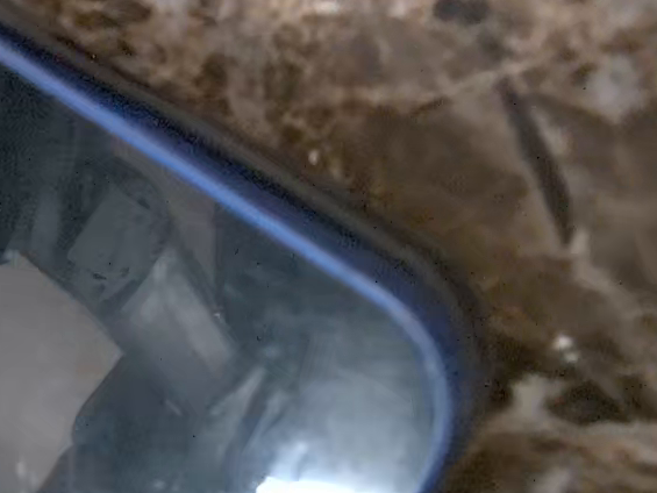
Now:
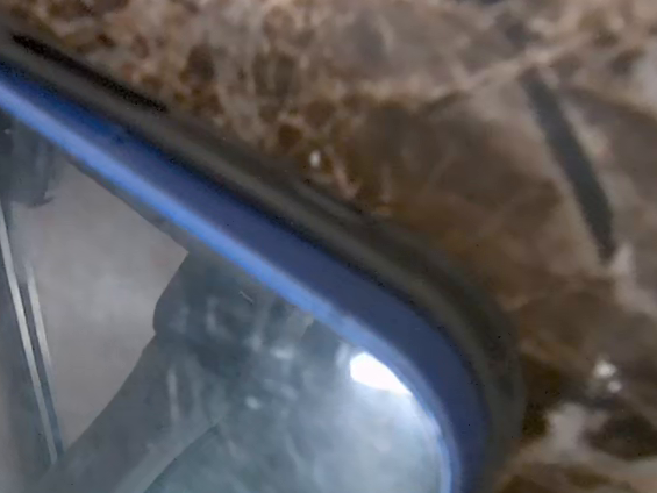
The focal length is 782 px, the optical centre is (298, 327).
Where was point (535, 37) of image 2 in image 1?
[509, 53]
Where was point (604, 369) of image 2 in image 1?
[562, 341]
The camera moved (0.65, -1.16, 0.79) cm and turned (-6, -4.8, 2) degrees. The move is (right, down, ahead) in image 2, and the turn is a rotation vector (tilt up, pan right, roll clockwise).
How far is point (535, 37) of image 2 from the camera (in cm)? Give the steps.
In image 1: (509, 53)
Lens distortion: small, but non-square pixels can throw off triangulation
Depth by eye ≈ 6.3 cm
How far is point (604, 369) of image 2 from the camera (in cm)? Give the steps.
In image 1: (562, 341)
Lens distortion: small
Corrected for the turn = (562, 341) rotated by (6, 4.8, -2) degrees = (638, 247)
Disparity in y = 247 - 369 = -122 px
Pixels from centre = 247 - 327 = -80 px
Depth = (focal length * move down - pixels from centre * move ahead) / disparity = (782 * (-1.16) - (-80) * 0.79) / (-122) = (-907.12 - (-63.2)) / (-122) = -843.92 / (-122) = 6.9 cm
